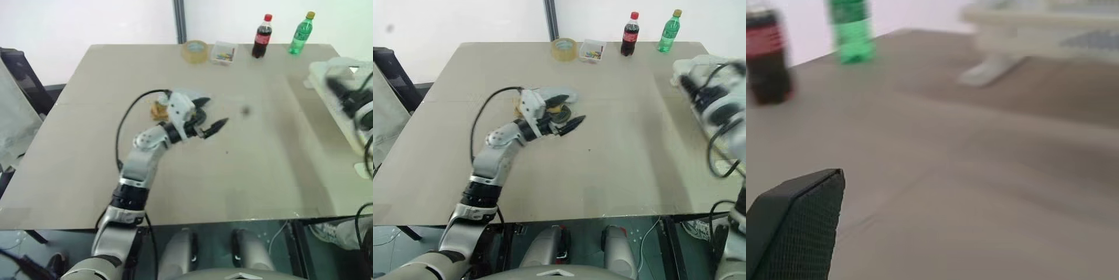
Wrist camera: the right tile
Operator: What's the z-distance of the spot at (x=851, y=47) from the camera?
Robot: 67.1 cm
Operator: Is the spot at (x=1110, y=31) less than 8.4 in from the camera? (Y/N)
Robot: N
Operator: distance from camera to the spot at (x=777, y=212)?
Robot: 7.4 cm
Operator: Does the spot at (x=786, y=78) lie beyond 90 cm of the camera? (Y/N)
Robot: N
